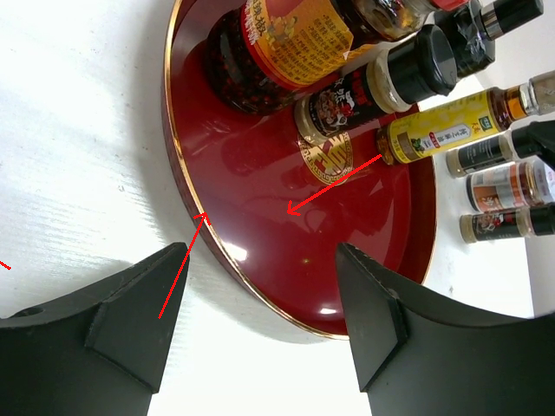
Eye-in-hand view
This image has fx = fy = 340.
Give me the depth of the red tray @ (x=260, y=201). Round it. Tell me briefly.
Depth: 22 cm.

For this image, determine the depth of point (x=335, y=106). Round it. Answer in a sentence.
Point (x=335, y=106) sits about 23 cm away.

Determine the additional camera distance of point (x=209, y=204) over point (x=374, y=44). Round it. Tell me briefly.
Approximately 4 cm.

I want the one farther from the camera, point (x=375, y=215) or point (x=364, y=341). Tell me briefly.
Farther: point (x=375, y=215)

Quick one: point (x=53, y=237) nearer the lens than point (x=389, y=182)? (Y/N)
Y

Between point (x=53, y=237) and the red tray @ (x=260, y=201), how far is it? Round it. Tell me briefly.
Just about 12 cm.

